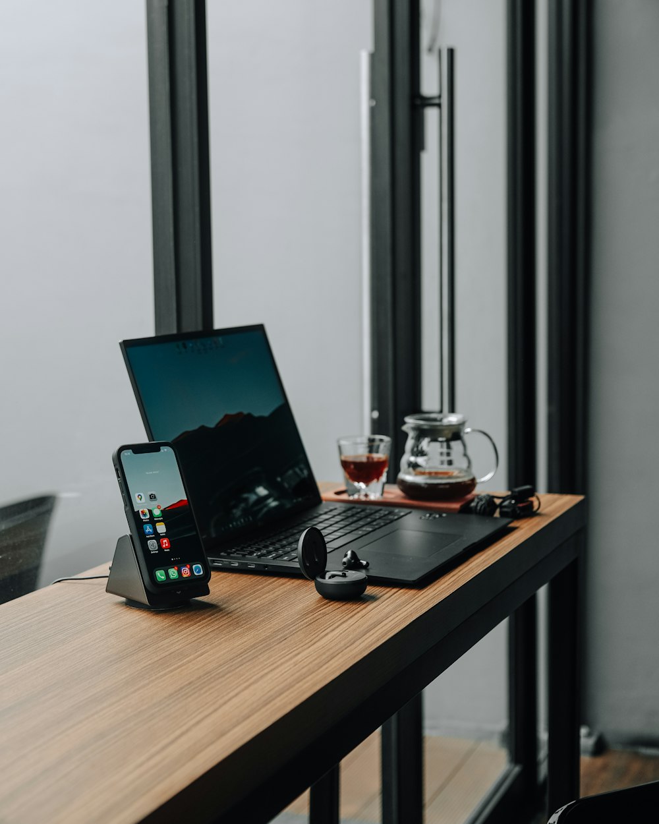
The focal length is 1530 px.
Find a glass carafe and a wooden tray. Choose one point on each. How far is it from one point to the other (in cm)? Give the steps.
Glass carafe: at (439, 457), depth ≈ 192.1 cm
Wooden tray: at (397, 500), depth ≈ 190.0 cm
Difference in the image plane ≈ 7.5 cm
Depth difference = 192.1 - 190.0 = 2.1 cm
Straight-line distance = sqrt(difference in the image plane^2 + depth difference^2) = sqrt(7.5^2 + 2.1^2) = 7.8 cm
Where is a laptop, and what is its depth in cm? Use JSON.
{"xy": [272, 467], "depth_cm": 176.2}
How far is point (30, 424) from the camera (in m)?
1.59
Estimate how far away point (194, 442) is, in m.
1.63
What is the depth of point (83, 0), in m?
1.66
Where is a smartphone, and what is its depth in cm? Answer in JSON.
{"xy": [160, 517], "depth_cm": 145.3}
